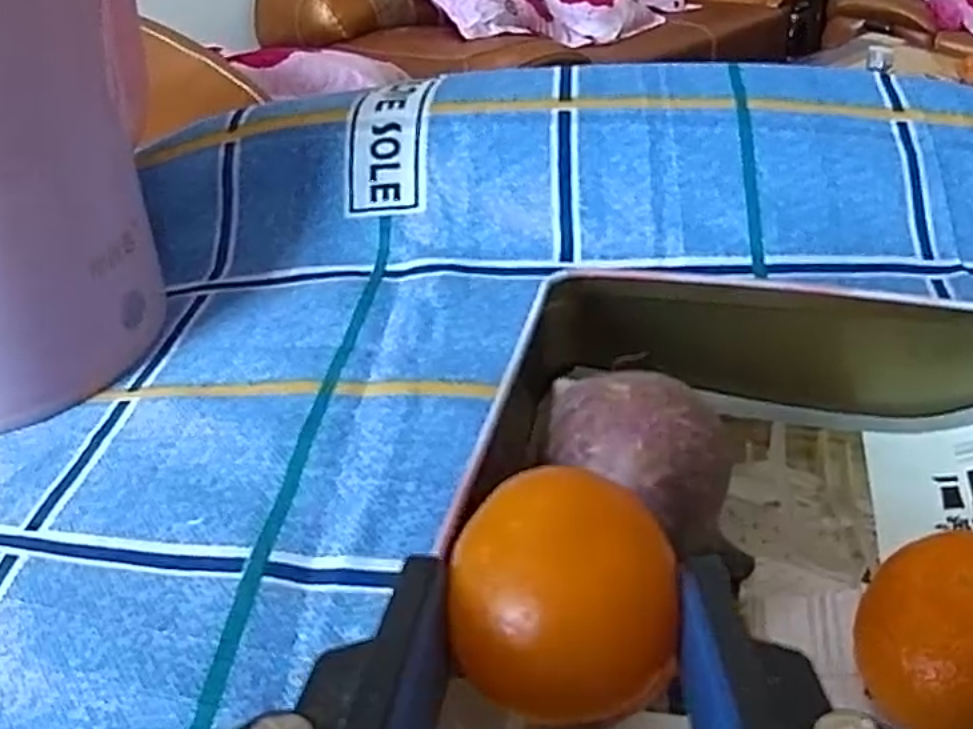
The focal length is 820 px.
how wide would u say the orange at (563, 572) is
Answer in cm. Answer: 3.3
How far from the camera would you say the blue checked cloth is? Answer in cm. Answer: 18.0
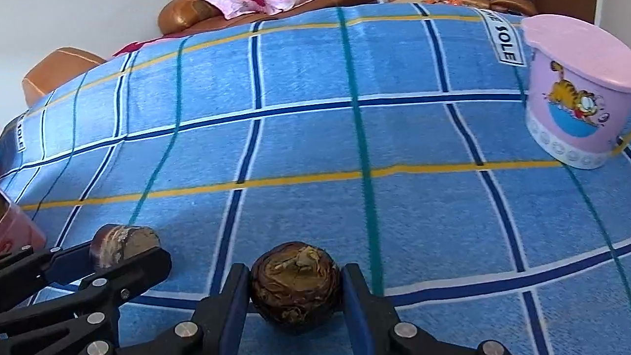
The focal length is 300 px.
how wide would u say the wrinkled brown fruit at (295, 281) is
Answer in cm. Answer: 3.5
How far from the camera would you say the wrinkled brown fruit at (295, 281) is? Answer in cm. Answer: 10.8
